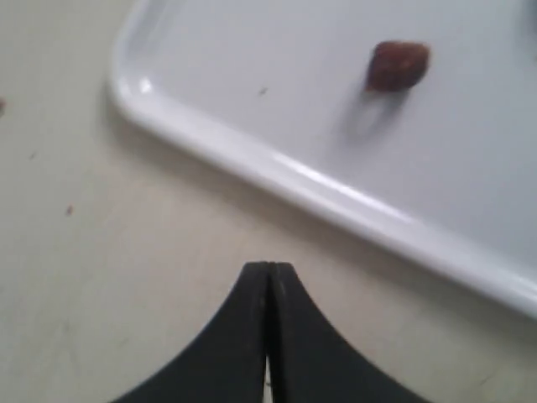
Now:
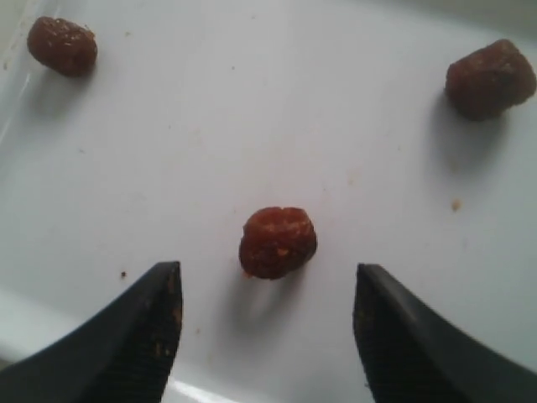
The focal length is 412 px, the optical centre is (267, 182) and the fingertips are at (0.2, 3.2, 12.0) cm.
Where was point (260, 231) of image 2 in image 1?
[392, 47]
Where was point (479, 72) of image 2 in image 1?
out of view
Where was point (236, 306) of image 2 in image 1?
[349, 120]
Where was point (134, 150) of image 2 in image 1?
out of view
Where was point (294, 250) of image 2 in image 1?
[413, 66]
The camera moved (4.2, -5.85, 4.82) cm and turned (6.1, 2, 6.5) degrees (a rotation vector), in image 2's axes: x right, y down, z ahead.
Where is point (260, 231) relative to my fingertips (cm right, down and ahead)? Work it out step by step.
Same point in image 1: (392, 47)
Lens distortion: small
With the camera's turn undone = (392, 47) rotated by (-6.1, -2, -6.5) degrees = (360, 83)
Shift in y = 83 − 231 = -148 px
Pixels from centre = 83 − 182 = -99 px
Depth = (focal length × move down − pixels from centre × move ahead) / shift = (412 × (-5.85) − (-99) × 4.82) / (-148) = (-2410.2 − (-477.18)) / (-148) = -1933.02 / (-148) = 13.1 cm
Right of the camera = (x − centre x) × depth / focal length = (260 − 267) × 13.1 / 412 = -0.2 cm
Down from the camera = (y − centre y) × depth / focal length = (231 − 182) × 13.1 / 412 = 1.6 cm
From the fingertips = (right, down, depth) − fingertips = (-0.2, 1.6, 13.1) − (0.2, 3.2, 12.0) = (-0.4, -1.6, 1.1) cm
Would the fingertips close on that exact spot? no
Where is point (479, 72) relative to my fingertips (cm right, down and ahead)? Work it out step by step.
Same point in image 1: out of view, so can't triangulate
Estimated depth ≈ 14.1 cm
Right of the camera = (x − centre x) × depth / focal length = (479 − 267) × 14.1 / 412 = 7.3 cm
Down from the camera = (y − centre y) × depth / focal length = (72 − 182) × 14.1 / 412 = -3.8 cm
From the fingertips = (right, down, depth) − fingertips = (7.3, -3.8, 14.1) − (0.2, 3.2, 12.0) = (7.1, -7.0, 2.1) cm
Would the fingertips close on that exact spot? no
